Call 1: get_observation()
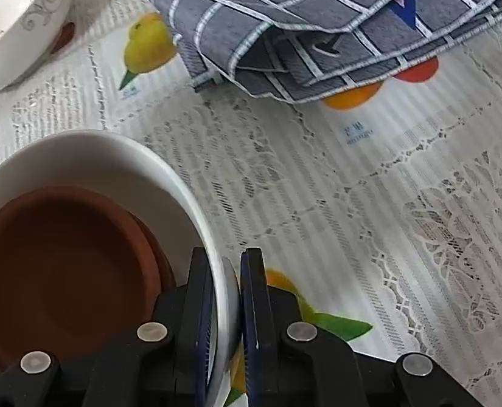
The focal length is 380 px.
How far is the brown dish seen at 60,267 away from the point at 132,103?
approx. 6.9 inches
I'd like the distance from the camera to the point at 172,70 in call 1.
approx. 10.5 inches
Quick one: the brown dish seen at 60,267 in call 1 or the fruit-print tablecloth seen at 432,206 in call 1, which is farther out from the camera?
the fruit-print tablecloth
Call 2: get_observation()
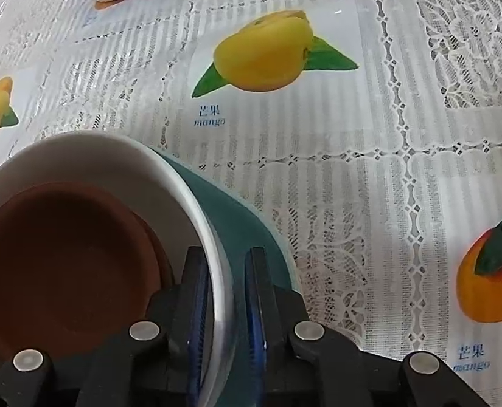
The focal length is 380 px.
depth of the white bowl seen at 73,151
approx. 5.0 inches
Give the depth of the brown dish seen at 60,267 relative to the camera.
approx. 4.9 inches
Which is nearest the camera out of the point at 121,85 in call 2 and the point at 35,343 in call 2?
the point at 35,343 in call 2
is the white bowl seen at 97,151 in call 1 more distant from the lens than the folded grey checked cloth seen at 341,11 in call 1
no
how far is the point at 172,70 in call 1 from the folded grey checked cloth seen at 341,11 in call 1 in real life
approx. 5.3 inches
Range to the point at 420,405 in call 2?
approx. 2.4 inches
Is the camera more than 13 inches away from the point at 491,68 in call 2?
no
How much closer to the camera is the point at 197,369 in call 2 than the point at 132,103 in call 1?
7.3 inches
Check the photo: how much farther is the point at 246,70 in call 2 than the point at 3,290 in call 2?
approx. 3.2 inches
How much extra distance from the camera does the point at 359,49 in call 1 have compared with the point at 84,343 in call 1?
approx. 3.4 inches
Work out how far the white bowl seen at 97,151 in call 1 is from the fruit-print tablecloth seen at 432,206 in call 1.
approx. 6.3 inches
